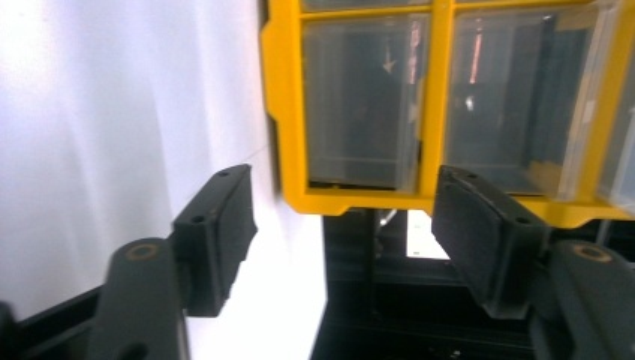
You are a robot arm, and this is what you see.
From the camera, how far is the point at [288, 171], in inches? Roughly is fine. approximately 9 in
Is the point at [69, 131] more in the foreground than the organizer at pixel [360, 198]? yes
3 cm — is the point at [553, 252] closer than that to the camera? no
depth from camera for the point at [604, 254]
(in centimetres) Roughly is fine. approximately 7 cm
